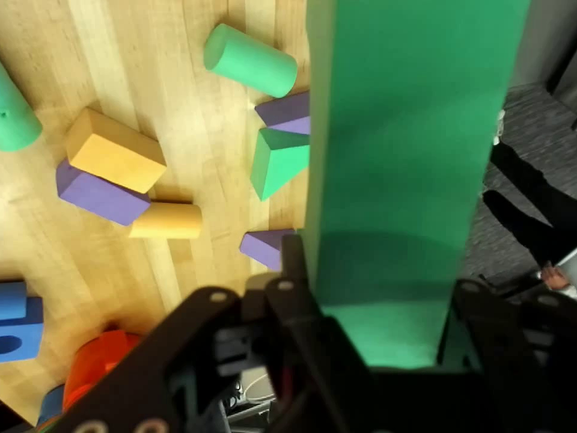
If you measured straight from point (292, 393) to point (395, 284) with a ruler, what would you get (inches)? 1.8 inches
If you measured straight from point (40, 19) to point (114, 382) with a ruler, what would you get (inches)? 12.4 inches
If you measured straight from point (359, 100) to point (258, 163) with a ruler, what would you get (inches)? 15.0 inches
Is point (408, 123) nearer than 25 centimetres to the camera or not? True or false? true
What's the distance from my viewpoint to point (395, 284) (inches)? 5.0 inches
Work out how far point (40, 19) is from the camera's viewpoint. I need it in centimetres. 30.7 centimetres
